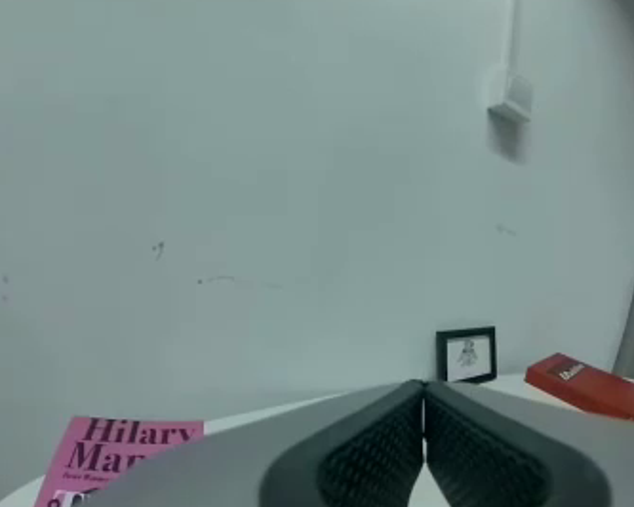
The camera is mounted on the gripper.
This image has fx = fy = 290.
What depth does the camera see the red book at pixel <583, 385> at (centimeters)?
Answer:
I'd say 37.5 centimeters.
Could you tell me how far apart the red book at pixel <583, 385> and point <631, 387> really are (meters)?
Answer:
Estimated: 0.121 meters.
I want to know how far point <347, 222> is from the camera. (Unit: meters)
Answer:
Somewhere near 0.423 meters.
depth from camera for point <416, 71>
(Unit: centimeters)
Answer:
Approximately 39.9 centimeters.
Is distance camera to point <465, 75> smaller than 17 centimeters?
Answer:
no
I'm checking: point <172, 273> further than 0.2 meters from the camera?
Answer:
yes
